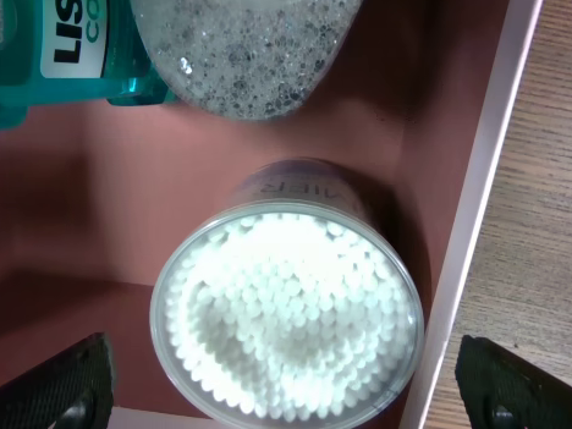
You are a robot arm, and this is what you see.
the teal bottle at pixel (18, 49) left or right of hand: Left.
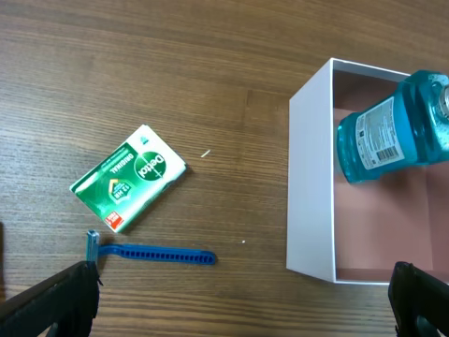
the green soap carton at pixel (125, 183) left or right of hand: Left.
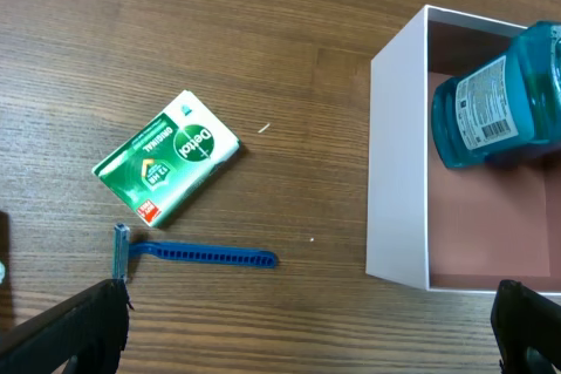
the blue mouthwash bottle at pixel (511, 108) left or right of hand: Right.
